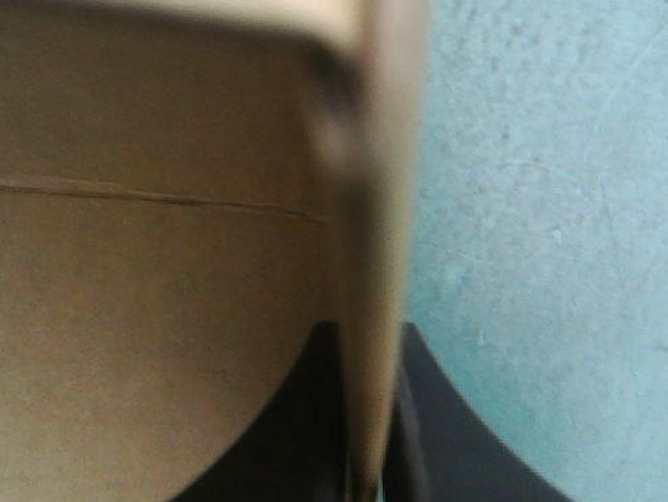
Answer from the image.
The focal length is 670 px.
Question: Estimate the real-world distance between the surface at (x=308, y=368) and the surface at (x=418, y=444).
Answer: Roughly 1.0 inches

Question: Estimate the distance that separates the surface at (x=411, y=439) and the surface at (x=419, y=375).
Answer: Roughly 0.7 inches

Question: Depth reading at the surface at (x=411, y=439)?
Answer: Roughly 3.3 inches

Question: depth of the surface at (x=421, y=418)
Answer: Roughly 3.5 inches

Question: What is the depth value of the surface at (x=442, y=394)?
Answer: Roughly 3.7 inches

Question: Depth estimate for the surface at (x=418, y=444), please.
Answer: Roughly 3.2 inches

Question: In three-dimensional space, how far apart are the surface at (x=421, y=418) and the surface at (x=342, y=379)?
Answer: Roughly 0.6 inches

